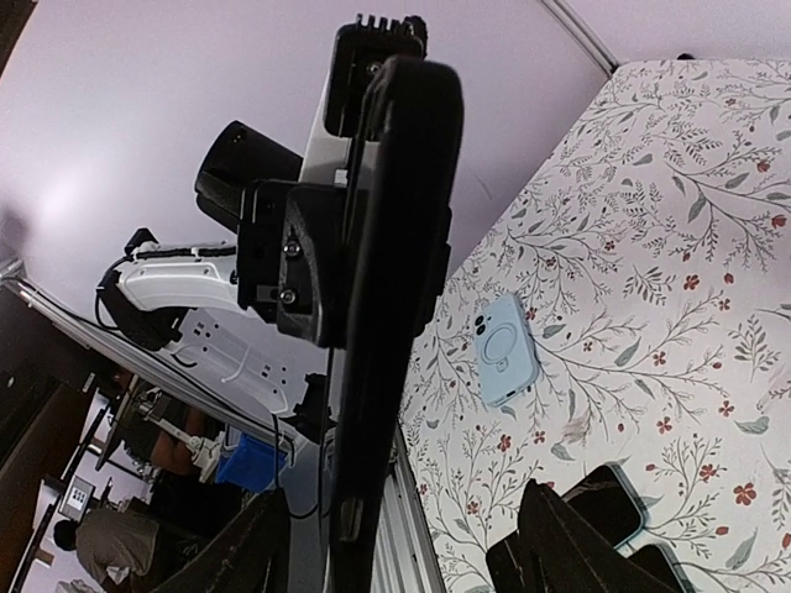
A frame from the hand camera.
Suppose the black phone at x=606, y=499 was the goal and the gripper had been traveling to the left as the camera sees it. Has it overshot or stopped short?
Answer:
Overshot.
Suppose a robot drags the black phone a little to the right. Relative to the image, is that toward the centre or away from the centre?
Answer:
Away from the centre.
